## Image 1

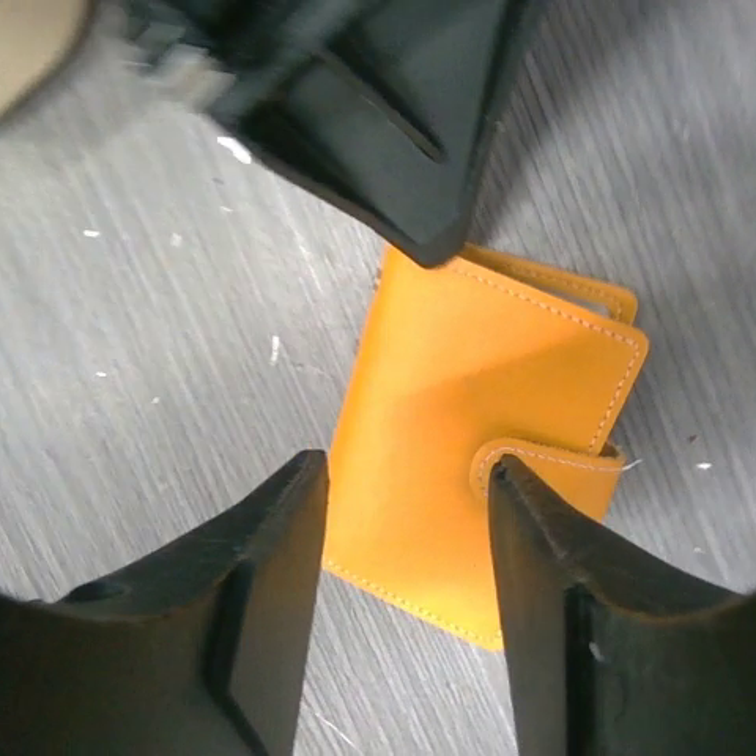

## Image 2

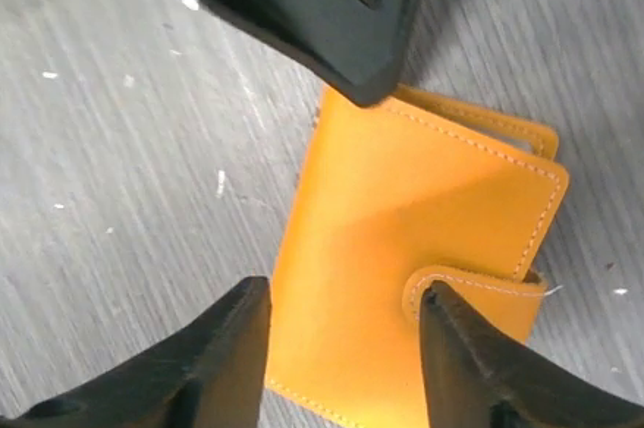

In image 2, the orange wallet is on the right.
